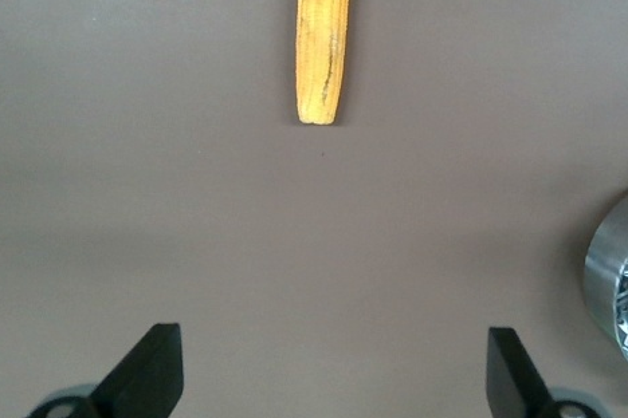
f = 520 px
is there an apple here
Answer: no
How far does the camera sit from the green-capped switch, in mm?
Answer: not in this picture
Do you have the corn in sight?
Answer: yes
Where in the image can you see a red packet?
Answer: not in frame
